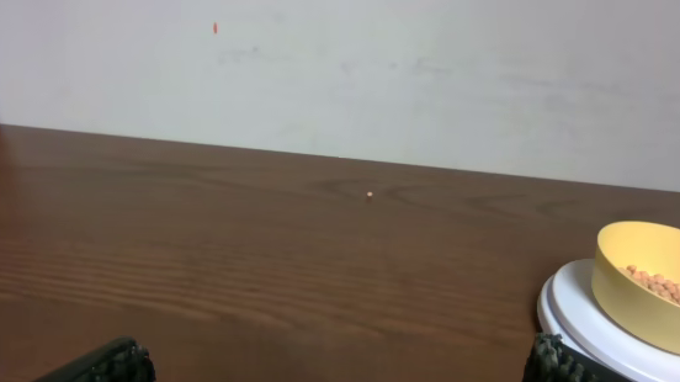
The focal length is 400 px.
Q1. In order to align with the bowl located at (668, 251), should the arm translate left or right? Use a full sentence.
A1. Relative to the gripper, the bowl is on the right.

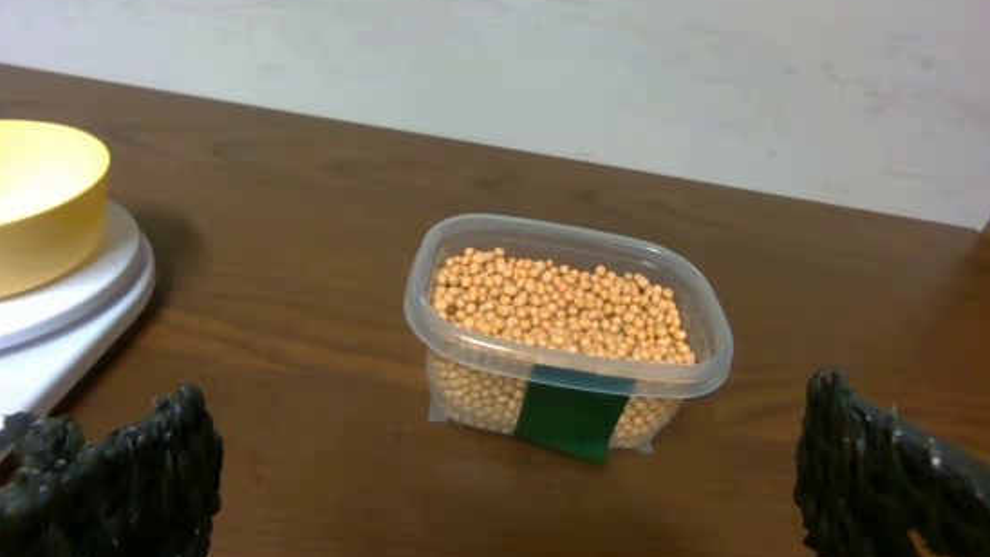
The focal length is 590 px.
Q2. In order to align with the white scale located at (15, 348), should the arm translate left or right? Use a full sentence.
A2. Relative to the gripper, the white scale is on the left.

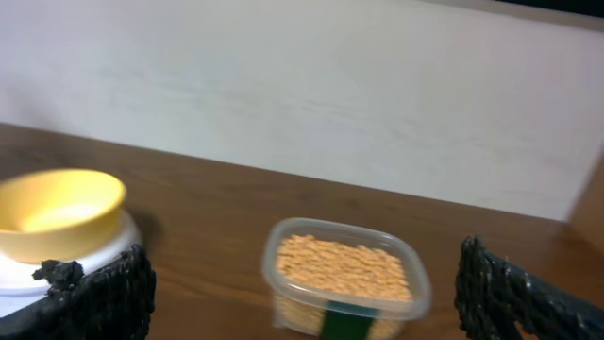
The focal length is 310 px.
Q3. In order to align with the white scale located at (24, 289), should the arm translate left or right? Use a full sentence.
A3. Relative to the gripper, the white scale is on the left.

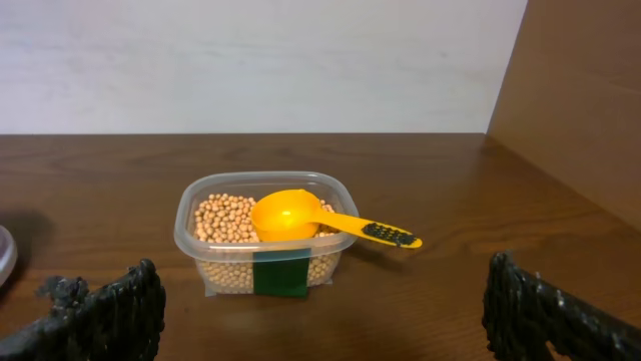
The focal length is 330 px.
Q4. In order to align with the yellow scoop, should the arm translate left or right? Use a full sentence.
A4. Relative to the gripper, the yellow scoop is on the left.

